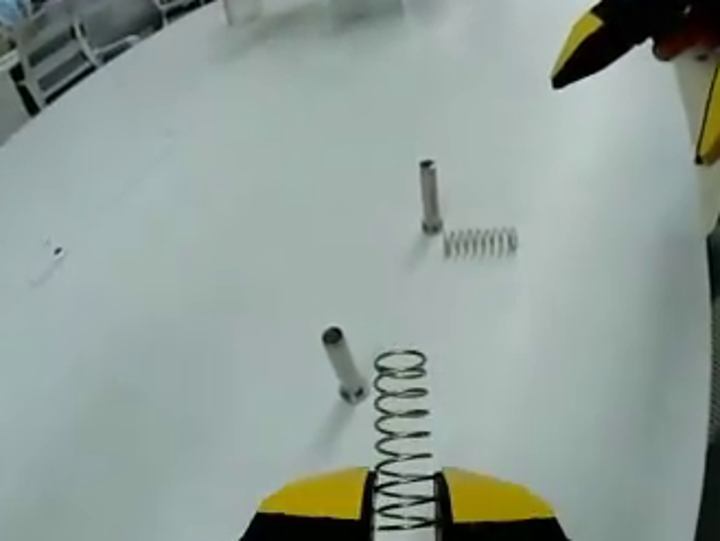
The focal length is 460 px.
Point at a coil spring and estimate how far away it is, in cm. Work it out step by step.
Pixel: (471, 239)
Opposite edges: (444, 243), (516, 240)
Size in pixels = √((516 − 444)² + (243 − 240)²) = 72 px
Physical size ≈ 5.4 cm
Depth = focal length × physical size / size in pixels = 460 × 5.4 / 72 = 34.5 cm
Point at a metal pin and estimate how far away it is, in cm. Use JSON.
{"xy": [349, 380], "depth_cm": 24.7}
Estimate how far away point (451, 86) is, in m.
0.519
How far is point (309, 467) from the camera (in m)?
0.233
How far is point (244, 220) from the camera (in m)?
0.385
